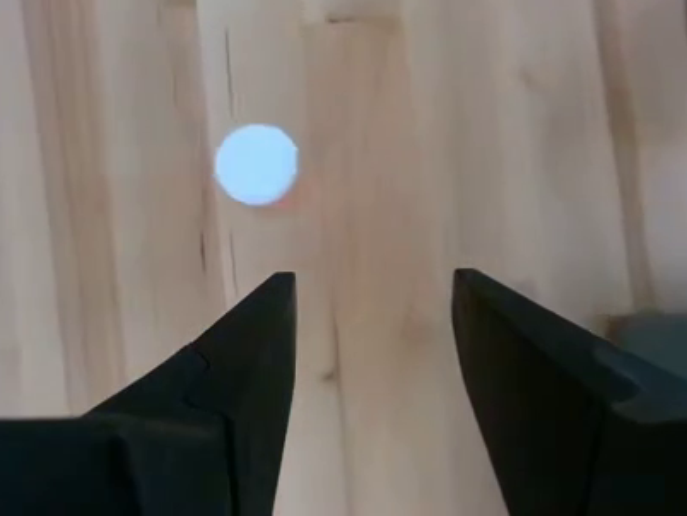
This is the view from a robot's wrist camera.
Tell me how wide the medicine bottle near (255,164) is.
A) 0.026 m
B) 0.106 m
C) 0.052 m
A)
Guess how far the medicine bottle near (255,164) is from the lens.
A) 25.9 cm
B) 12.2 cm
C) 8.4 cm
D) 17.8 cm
D)
